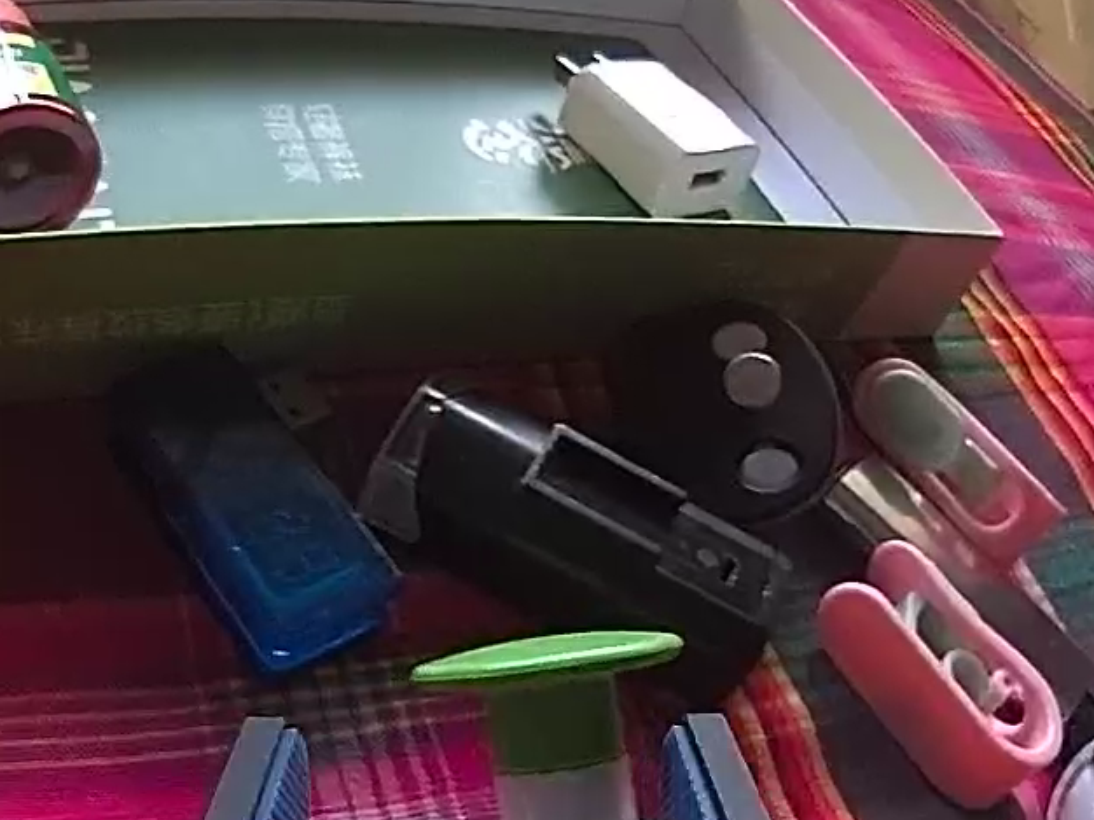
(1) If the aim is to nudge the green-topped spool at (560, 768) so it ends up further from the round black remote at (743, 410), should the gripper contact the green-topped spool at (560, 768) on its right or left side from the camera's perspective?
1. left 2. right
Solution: 2
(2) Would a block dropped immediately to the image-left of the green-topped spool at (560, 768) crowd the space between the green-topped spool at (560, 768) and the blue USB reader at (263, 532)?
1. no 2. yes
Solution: 2
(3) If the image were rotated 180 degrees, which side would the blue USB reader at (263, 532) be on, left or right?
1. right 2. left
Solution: 1
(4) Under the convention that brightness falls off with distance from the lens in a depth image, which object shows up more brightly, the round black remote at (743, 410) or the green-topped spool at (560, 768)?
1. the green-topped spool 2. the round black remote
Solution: 1
